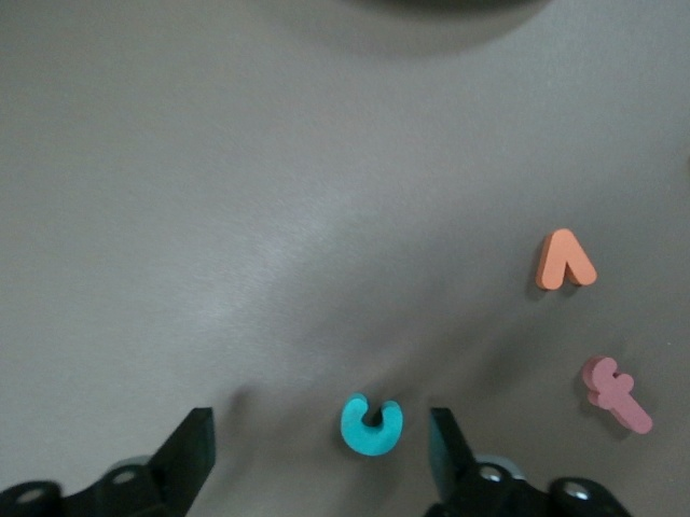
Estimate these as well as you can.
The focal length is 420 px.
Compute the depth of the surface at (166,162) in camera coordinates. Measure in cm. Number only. 17.7
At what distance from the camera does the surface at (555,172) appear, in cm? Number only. 17.7
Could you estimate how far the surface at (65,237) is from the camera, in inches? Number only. 6.9
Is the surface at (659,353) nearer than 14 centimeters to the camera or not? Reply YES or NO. NO
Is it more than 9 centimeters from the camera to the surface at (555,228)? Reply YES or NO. YES
